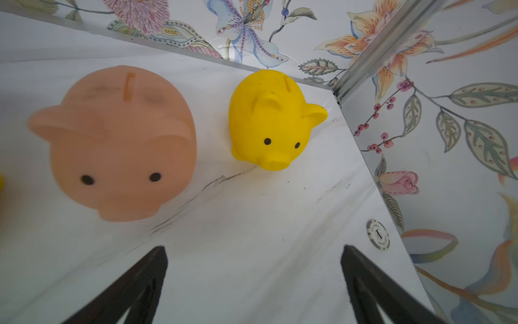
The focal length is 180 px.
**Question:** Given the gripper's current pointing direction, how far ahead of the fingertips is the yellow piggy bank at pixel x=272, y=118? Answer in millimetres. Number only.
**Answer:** 116

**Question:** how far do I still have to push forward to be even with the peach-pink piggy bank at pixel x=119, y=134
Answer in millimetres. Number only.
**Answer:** 39

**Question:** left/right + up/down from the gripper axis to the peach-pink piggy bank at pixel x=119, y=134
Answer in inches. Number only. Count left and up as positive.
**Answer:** (3, 2)

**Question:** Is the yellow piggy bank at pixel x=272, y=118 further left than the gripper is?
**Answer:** No

